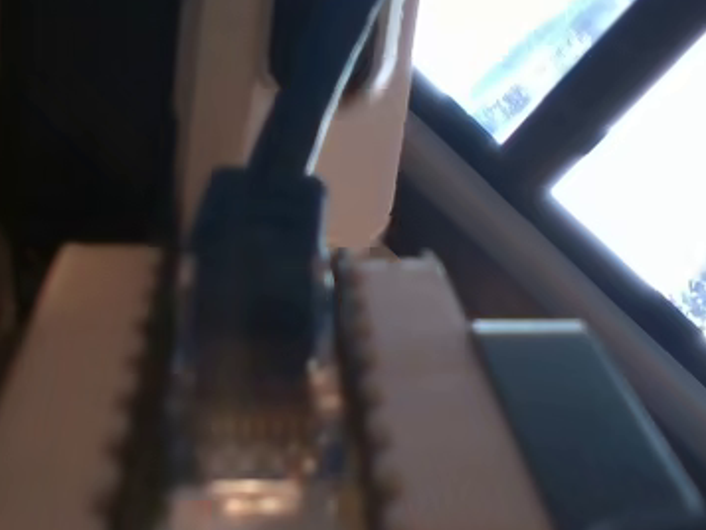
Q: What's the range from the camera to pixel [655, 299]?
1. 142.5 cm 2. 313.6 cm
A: 2.
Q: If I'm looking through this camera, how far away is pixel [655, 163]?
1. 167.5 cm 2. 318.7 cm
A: 2.
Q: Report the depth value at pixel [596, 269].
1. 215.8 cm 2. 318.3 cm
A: 2.
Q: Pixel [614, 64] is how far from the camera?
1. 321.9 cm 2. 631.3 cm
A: 1.
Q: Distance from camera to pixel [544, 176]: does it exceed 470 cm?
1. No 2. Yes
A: 1.
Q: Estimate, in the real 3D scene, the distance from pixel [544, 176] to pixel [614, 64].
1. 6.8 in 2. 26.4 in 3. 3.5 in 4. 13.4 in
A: 4.
